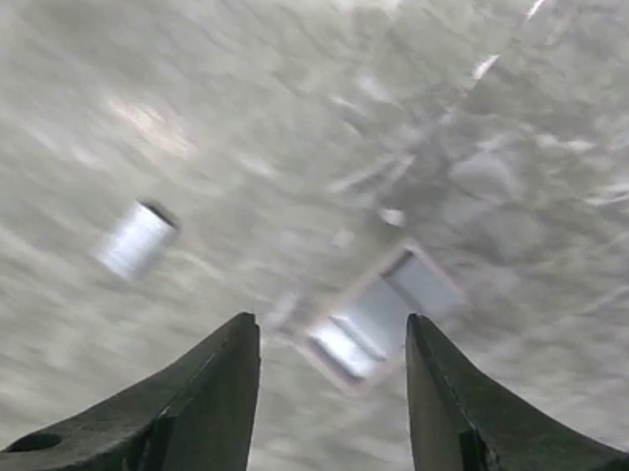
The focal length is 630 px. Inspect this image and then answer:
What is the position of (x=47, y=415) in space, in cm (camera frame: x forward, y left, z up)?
(24.9, 10.3, -7.0)

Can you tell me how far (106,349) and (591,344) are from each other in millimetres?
179

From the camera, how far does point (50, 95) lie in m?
0.209

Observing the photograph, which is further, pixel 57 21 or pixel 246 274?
pixel 246 274

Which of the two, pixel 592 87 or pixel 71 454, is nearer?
pixel 71 454

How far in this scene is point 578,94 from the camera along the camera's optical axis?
0.199 m

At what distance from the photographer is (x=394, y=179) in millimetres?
212

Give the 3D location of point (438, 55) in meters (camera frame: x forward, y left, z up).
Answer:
(0.198, -0.039, 0.057)

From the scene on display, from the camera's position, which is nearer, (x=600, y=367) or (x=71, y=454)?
(x=71, y=454)

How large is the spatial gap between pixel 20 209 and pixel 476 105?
0.158 meters

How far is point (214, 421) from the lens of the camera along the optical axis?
0.104 metres

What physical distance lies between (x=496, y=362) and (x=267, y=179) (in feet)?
0.354

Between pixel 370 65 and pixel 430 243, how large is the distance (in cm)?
6.4

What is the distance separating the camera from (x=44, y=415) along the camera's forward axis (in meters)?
0.249

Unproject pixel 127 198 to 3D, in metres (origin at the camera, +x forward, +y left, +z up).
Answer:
(0.219, 0.063, 0.012)

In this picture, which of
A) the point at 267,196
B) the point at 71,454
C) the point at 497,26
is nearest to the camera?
the point at 71,454

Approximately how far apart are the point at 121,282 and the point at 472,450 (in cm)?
18.0

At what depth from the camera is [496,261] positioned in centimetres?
21.9

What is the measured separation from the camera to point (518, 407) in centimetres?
8.7

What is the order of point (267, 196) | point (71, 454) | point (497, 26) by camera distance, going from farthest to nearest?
point (267, 196) > point (497, 26) > point (71, 454)

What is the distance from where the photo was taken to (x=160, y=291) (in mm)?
230

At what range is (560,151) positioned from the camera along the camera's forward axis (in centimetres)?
20.6

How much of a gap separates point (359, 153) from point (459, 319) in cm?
7.1
